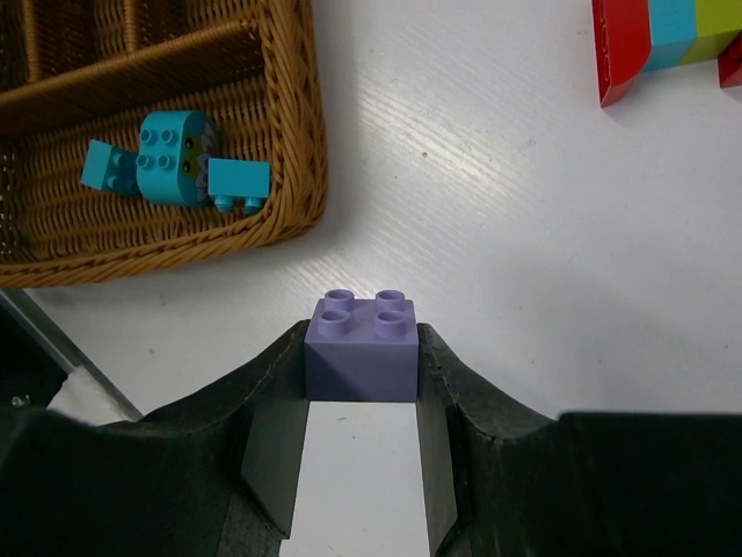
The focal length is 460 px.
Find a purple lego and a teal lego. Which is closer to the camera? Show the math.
Purple lego: at (359, 341), depth ≈ 12.3 cm
Teal lego: at (179, 139), depth ≈ 28.2 cm
Comparison: 12.3 < 28.2
Closer: purple lego
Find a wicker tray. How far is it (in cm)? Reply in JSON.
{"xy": [137, 55], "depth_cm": 27.1}
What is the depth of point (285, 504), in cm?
10.4
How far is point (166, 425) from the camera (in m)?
0.068
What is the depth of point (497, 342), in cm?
27.0
